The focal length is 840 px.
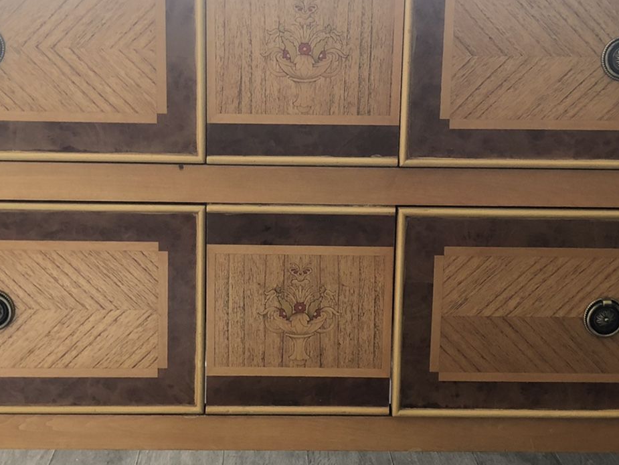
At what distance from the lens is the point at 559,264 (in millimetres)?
1018

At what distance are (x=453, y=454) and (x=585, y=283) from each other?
0.73m

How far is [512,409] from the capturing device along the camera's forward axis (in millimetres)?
1058

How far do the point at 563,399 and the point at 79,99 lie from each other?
691mm

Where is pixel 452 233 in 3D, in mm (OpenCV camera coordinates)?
(170, 1, 1005)

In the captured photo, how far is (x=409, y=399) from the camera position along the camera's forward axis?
1048mm

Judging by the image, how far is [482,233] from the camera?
39.6 inches

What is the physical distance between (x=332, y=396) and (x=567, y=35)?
0.51 meters

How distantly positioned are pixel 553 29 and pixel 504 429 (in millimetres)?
492

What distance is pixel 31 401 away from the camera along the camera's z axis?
3.39 feet

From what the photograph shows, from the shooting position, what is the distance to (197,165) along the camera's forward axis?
976 millimetres

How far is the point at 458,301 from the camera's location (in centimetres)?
102

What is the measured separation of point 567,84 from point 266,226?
1.27 feet

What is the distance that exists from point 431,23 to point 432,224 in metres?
0.23

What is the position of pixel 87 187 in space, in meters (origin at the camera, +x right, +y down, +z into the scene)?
(-0.26, -0.05, 0.98)

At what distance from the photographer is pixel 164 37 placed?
0.95 m

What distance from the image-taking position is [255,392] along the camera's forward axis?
40.9 inches

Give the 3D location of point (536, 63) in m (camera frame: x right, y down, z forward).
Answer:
(0.26, -0.20, 0.97)
